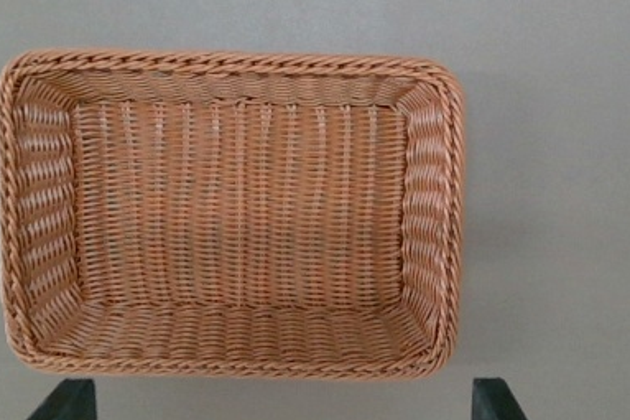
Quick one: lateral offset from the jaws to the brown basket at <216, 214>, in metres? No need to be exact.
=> left: 0.08
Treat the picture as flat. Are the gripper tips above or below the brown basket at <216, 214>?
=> below
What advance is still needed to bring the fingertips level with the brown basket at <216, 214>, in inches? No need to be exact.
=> 14
